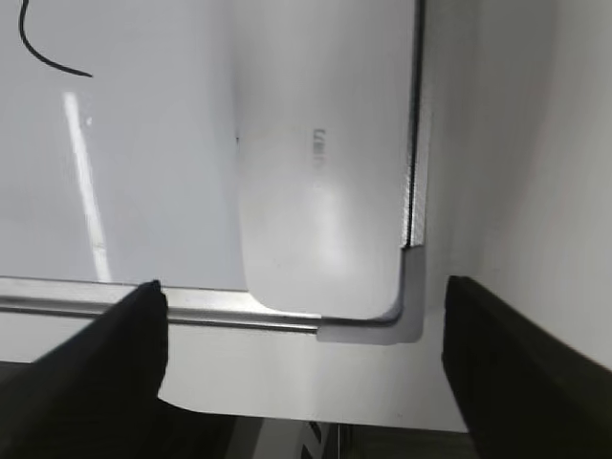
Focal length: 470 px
In the photo, the blackboard near x=124, y=173 is found to the left of the gripper.
To line up on the smooth rounded white eraser near x=320, y=163, the camera view shows the gripper should go up.
In the gripper's forward direction, the gap from the tips to the blackboard near x=124, y=173 measures 0.106 m.
